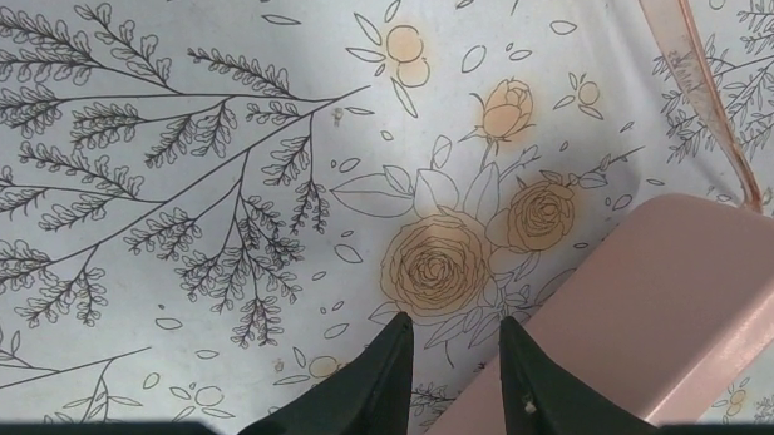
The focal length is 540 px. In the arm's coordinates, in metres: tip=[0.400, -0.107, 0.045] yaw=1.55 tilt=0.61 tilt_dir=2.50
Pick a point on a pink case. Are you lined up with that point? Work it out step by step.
Pink case: at (694, 286)
Spot straight below the gripper: (417, 271)
Error right in the picture: about 0.057 m
Error up in the picture: about 0.013 m (measured in the arm's xy plane; from this camera angle, the point appears below the landing spot)
Picture right, in the arm's axes = (cos(yaw), sin(yaw)) = (cos(1.55), sin(1.55)) = (0.021, 1.000)
Picture up, in the arm's axes = (-sin(yaw), cos(yaw)) = (-1.000, 0.021)
Move = error right * picture right + error up * picture up = 0.057 * (0.021, 1.000) + 0.013 * (-1.000, 0.021) = (-0.012, 0.057) m
Goal = tip + move = (0.400, -0.107) + (-0.012, 0.057) = (0.388, -0.050) m
Length of the move = sqrt((-0.012)^2 + 0.057^2) = 0.058 m
Lined up (within 0.02 m)? 0.058 >= 0.02, so no
